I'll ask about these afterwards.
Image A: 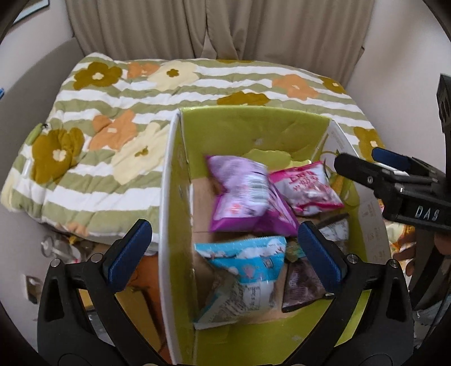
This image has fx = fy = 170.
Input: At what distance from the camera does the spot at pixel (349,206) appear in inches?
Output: I'd say 9 inches.
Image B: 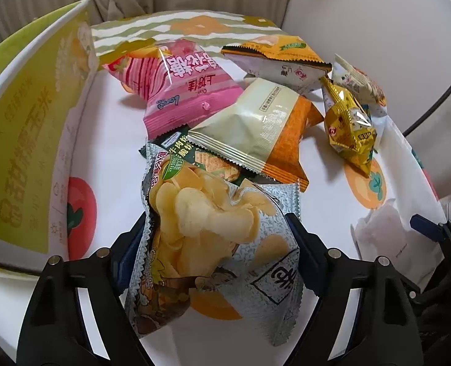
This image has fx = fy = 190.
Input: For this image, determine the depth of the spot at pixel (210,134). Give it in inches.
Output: Its depth is about 6 inches.
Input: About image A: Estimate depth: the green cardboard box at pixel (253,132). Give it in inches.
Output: 10 inches from the camera.
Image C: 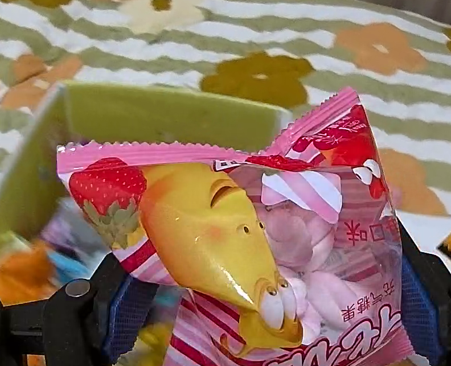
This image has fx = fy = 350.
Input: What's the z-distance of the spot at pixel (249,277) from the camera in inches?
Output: I'd say 3 inches.
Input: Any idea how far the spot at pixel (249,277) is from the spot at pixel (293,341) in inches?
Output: I'd say 1 inch.
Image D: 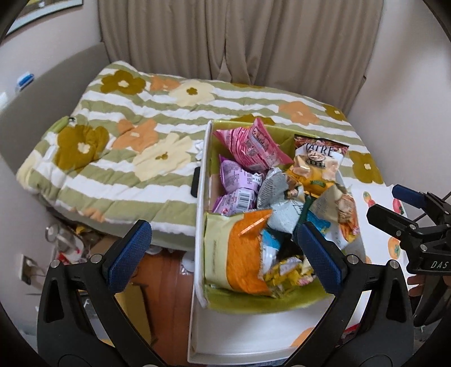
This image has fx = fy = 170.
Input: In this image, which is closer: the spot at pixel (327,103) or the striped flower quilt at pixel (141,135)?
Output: The striped flower quilt at pixel (141,135) sits closer.
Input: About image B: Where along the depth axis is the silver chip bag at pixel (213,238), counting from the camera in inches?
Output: The silver chip bag at pixel (213,238) sits about 3 inches away.
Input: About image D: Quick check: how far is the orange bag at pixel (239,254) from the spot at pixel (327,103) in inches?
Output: It comes to 64 inches.
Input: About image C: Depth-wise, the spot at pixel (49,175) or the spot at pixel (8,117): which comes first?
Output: The nearer one is the spot at pixel (49,175).
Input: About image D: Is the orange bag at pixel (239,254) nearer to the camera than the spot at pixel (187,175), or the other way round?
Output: Pretty sure it's the orange bag at pixel (239,254).
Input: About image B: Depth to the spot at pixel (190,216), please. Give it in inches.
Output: Maybe 3 inches.
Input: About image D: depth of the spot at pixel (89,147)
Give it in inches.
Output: 23 inches or so.
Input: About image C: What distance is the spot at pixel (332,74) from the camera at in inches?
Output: It's roughly 34 inches from the lens.
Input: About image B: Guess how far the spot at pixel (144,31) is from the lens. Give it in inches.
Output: About 25 inches.
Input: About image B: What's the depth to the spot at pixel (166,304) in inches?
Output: It's roughly 3 inches from the lens.
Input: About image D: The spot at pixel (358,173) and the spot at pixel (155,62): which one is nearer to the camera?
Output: The spot at pixel (358,173) is the nearer one.
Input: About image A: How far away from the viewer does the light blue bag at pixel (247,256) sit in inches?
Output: Roughly 7 inches.
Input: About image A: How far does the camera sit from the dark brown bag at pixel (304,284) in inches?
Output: I'd say 8 inches.
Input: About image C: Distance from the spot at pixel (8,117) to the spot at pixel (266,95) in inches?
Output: roughly 26 inches
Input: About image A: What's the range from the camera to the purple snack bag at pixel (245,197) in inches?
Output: It's about 7 inches away.
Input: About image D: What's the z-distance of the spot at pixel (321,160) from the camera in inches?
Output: Approximately 11 inches.
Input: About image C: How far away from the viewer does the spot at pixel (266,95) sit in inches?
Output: Looks like 33 inches.
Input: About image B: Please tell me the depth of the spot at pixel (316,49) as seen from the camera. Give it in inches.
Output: I'd say 30 inches.
